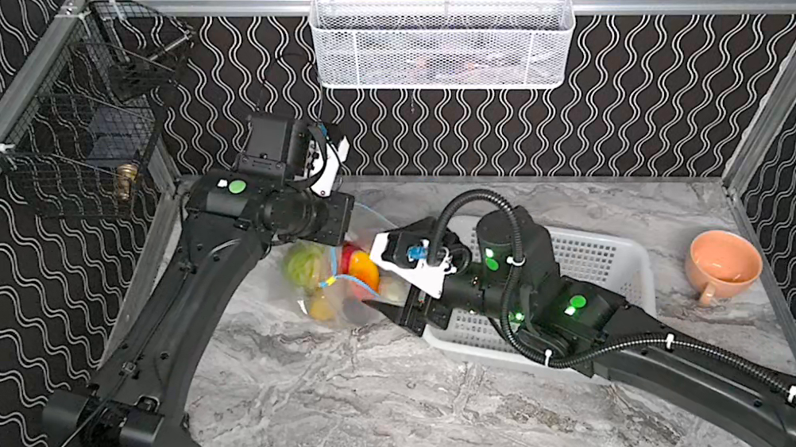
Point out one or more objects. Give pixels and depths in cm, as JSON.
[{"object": "brass fitting in basket", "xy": [125, 172], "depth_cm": 82.9}, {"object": "orange ceramic cup", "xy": [718, 263], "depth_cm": 106.5}]
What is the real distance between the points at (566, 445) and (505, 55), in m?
0.622
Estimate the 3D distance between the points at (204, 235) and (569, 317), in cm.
34.4
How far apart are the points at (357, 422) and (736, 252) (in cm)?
71.0
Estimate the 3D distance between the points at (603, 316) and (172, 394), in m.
0.380
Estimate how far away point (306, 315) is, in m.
0.995
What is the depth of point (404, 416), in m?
0.916
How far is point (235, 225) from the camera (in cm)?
53.0
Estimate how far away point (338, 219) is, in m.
0.714
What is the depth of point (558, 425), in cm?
90.9
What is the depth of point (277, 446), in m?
0.886
